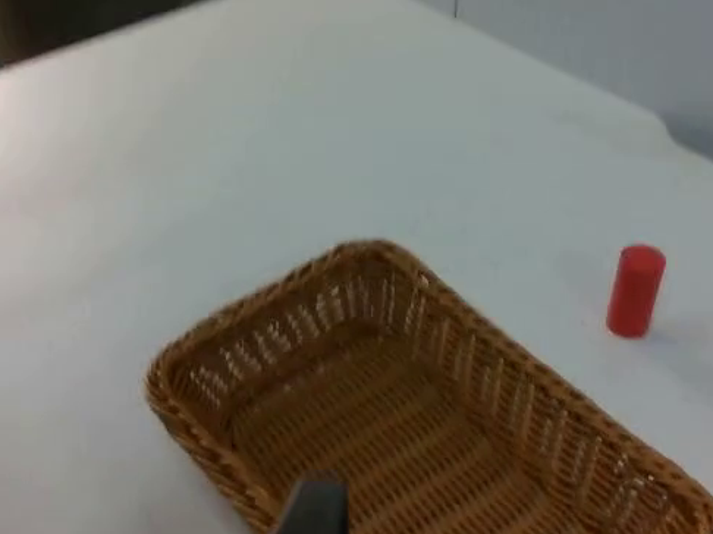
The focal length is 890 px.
more remote of the spot at (352, 322) and the spot at (106, 96)	The spot at (106, 96).
more remote of the spot at (539, 351) and the spot at (677, 238)	The spot at (677, 238).
closer to camera (the spot at (154, 159) vs the spot at (289, 263))	The spot at (289, 263).
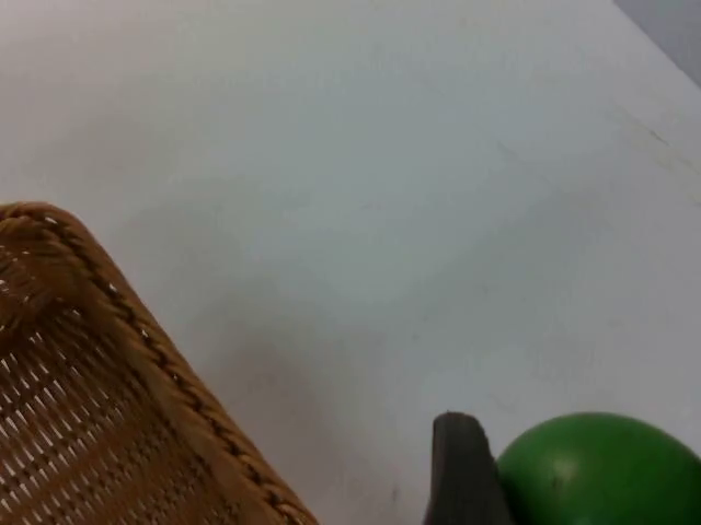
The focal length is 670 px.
more remote of the spot at (298, 233) and the spot at (472, 486)	The spot at (298, 233).
more remote of the spot at (222, 103) and the spot at (482, 370)	The spot at (222, 103).
closer to camera (the spot at (299, 26) vs the spot at (359, 290))	The spot at (359, 290).
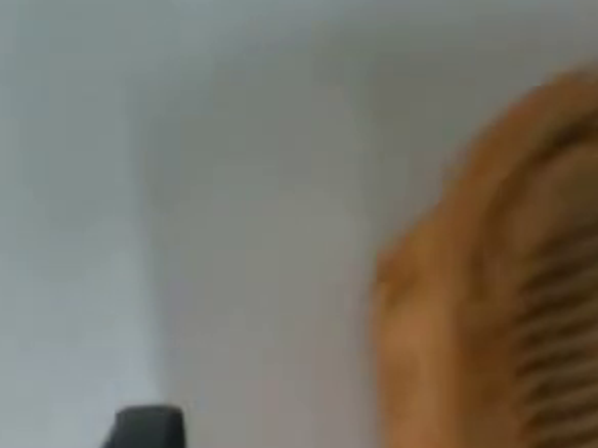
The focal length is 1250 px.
more remote of the spot at (269, 205) and the spot at (529, 138)	The spot at (269, 205).
more remote of the spot at (162, 342) and the spot at (521, 140)	The spot at (162, 342).
closer to camera (the spot at (496, 185) vs the spot at (72, 383))	The spot at (496, 185).
